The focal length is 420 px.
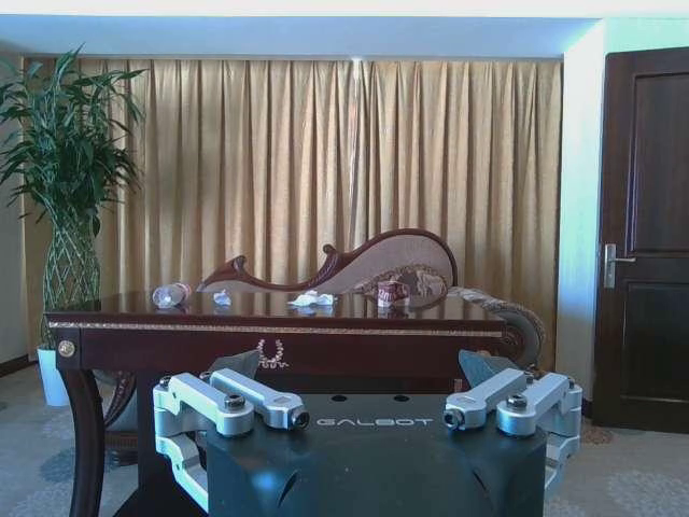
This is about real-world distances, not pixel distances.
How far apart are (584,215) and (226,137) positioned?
8.107ft

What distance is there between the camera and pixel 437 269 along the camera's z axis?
8.398 feet

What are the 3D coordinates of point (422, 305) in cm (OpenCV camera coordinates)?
(23.8, 13.0, 123.2)

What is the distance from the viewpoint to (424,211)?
10.470ft

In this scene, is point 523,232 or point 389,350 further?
point 523,232

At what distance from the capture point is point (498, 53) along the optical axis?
2.932 meters

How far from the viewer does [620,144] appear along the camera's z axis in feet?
7.352

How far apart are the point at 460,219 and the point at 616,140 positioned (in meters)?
1.138

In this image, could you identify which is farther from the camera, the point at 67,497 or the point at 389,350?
the point at 67,497

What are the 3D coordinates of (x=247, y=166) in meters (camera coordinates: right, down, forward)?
(-0.704, -0.709, 3.159)

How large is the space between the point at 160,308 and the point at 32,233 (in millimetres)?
2760

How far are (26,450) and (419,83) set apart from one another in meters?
3.257

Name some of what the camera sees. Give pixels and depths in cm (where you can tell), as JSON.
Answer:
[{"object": "larger crumpled white paper scrap", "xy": [313, 298]}, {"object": "small crumpled white paper scrap", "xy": [223, 298], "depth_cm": 120.4}]

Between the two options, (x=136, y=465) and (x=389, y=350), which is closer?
(x=389, y=350)

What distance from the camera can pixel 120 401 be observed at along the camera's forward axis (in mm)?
1767

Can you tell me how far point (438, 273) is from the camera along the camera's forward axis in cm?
240.7

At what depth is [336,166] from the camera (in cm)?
314.0

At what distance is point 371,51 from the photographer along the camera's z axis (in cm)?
291.2
